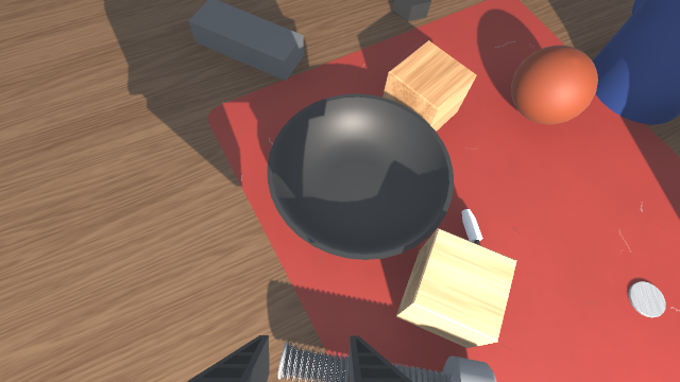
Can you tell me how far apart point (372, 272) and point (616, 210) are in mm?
185

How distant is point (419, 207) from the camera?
269 mm

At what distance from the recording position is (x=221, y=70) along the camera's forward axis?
32.4cm

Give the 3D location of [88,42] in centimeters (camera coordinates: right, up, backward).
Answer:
(-20.5, 12.1, -32.8)

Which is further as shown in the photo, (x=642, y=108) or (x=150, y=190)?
(x=642, y=108)

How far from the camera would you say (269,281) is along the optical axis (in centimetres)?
25.5

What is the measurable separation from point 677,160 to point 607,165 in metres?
0.058

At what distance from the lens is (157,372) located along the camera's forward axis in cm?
22.9

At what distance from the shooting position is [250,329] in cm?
24.2

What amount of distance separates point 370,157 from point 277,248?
0.304ft

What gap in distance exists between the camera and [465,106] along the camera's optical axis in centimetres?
32.2

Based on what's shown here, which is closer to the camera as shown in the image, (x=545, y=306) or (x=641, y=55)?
(x=545, y=306)

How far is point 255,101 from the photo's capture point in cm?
31.3

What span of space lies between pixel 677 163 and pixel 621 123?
49 mm

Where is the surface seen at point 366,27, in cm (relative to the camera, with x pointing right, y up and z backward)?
(2.3, 14.4, -35.4)

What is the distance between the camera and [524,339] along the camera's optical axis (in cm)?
24.8

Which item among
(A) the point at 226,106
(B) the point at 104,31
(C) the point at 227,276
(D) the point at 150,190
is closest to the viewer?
(C) the point at 227,276

